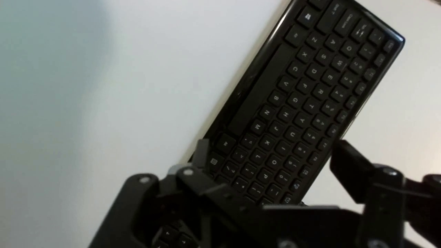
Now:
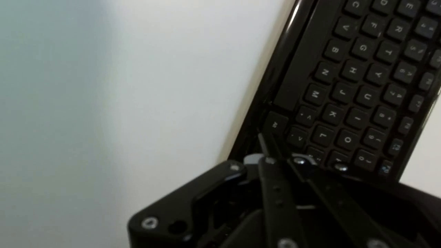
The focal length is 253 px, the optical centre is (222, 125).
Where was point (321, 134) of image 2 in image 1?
[256, 155]
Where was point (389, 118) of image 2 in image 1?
[304, 151]
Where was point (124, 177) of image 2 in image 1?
[104, 165]
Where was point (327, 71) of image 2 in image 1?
[268, 112]
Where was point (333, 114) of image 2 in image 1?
[267, 143]
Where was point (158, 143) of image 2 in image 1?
[136, 143]
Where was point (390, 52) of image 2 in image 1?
[312, 106]
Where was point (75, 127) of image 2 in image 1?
[71, 121]
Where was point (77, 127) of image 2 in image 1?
[72, 121]
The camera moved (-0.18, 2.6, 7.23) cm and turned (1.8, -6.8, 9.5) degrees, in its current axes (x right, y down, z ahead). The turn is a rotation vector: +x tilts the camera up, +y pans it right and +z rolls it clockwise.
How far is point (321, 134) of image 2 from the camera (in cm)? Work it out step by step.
Match in image 1: (256, 155)
Lens distortion: small
With the camera's turn undone = (256, 155) rotated by (-1.8, 6.8, -9.5) degrees = (293, 155)
Disparity in x = 293 − 321 = -28 px
Pixels from centre = 293 − 222 = 71 px
Depth = (focal length × move right − pixels from centre × move ahead) / disparity = (253 × (-0.18) − 71 × 7.23) / (-28) = (-45.54 − 513.33) / (-28) = -558.87 / (-28) = 20.0 cm
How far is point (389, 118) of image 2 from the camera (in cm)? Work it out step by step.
Match in image 1: (304, 151)
Lens distortion: small
With the camera's turn undone = (304, 151) rotated by (-1.8, 6.8, -9.5) degrees = (343, 143)
Disparity in x = 343 − 389 = -46 px
Pixels from centre = 343 − 222 = 121 px
Depth = (focal length × move right − pixels from centre × move ahead) / disparity = (253 × (-0.18) − 121 × 7.23) / (-46) = (-45.54 − 874.83) / (-46) = -920.37 / (-46) = 20.0 cm
